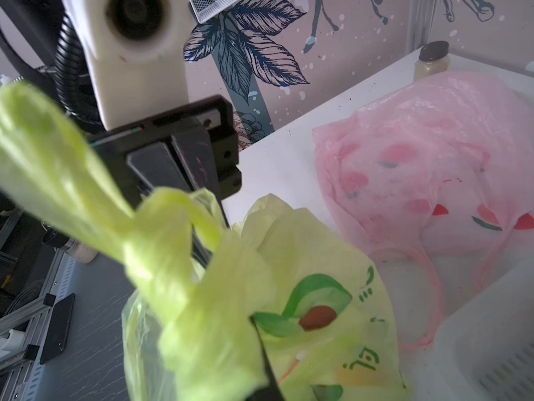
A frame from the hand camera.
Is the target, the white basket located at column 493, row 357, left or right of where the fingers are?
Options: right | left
right
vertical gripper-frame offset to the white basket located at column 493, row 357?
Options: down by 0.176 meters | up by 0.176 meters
down by 0.176 meters
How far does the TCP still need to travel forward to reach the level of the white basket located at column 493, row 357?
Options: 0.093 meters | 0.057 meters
0.093 meters
